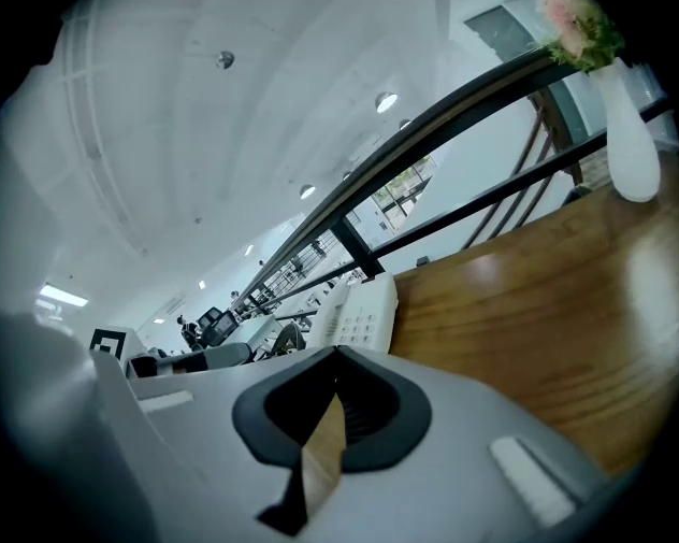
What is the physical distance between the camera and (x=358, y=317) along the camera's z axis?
43.4cm

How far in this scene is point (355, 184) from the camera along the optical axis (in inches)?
22.44

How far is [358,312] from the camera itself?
0.45 m

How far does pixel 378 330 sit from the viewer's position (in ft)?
1.23

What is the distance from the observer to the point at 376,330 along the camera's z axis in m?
0.38

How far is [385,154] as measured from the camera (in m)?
0.46

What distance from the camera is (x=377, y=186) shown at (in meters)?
0.55

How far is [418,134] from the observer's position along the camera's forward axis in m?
0.38

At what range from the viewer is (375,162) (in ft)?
1.61
